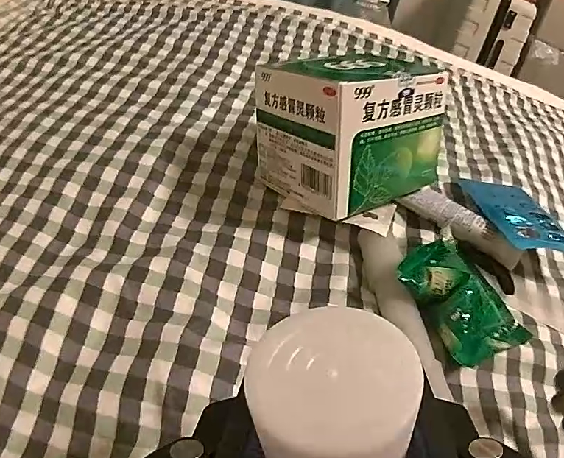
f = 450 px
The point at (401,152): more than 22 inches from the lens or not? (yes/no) no
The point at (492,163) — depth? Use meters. 0.348 meters
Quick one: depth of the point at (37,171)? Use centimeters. 26.5 centimeters
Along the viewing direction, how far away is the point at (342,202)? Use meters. 0.241 meters
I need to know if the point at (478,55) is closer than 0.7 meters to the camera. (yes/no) no
